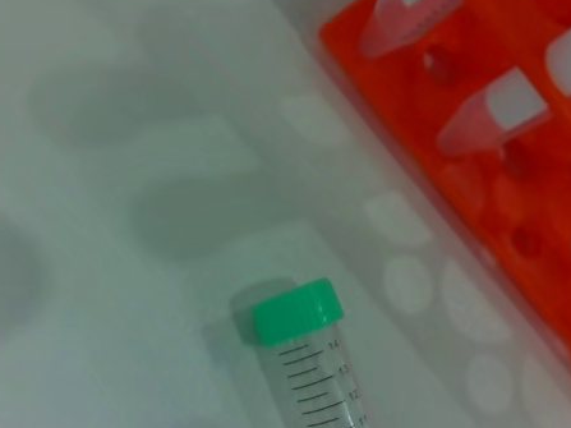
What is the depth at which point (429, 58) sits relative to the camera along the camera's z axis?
23.3 cm

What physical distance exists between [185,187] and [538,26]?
91 millimetres

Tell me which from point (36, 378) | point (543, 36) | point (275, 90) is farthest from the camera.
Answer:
point (275, 90)

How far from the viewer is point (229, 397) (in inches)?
7.19

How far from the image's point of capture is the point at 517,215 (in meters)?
0.231

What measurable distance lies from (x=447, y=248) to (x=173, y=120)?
87mm

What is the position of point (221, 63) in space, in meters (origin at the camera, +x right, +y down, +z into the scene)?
(-0.017, -0.040, 0.209)

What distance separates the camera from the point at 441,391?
0.694 ft

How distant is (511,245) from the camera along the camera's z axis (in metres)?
0.227

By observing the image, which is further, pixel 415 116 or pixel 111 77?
pixel 415 116

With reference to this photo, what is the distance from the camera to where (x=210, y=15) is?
21.1cm

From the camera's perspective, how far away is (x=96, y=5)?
196 mm

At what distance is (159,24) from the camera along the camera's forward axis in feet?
0.666

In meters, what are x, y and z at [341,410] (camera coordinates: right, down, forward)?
(0.013, 0.046, 0.181)

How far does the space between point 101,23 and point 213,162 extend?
44mm

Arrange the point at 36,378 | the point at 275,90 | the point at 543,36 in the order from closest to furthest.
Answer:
the point at 36,378
the point at 543,36
the point at 275,90

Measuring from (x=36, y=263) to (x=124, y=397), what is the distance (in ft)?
0.118

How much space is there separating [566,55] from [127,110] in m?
0.103

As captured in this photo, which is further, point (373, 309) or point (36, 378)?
point (373, 309)

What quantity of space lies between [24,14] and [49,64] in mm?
13

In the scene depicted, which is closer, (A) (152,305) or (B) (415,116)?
(A) (152,305)

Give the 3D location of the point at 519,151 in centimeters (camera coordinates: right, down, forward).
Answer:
(7.0, -1.9, 24.0)

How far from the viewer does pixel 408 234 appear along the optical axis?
0.727 ft
